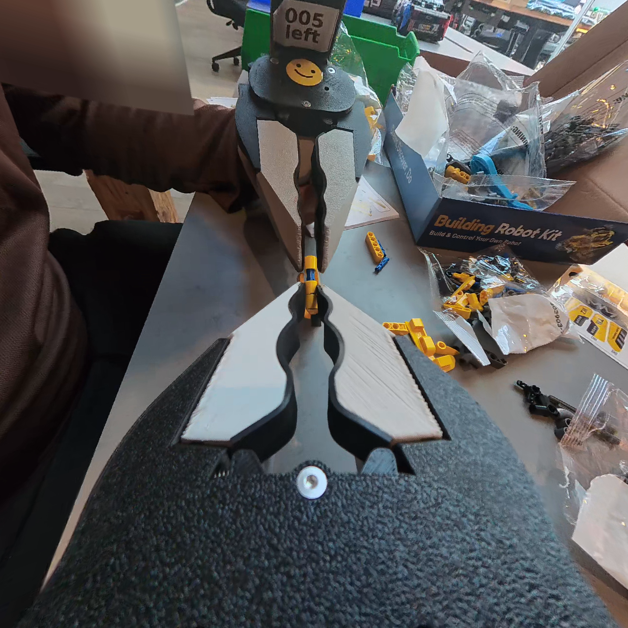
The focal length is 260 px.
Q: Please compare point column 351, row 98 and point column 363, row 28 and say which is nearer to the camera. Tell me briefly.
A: Point column 351, row 98, I think.
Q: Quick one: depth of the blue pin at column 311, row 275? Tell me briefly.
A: I'd estimate 0.15 m.
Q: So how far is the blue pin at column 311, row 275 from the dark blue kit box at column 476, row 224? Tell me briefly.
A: Approximately 0.22 m.
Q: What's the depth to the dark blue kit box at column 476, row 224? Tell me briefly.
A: Somewhere near 0.27 m.
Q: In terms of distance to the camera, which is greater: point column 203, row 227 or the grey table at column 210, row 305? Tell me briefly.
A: Point column 203, row 227 is farther.
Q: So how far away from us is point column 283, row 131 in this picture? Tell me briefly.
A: Point column 283, row 131 sits about 0.17 m away.
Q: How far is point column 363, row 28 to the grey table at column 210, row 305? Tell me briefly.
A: approx 0.69 m
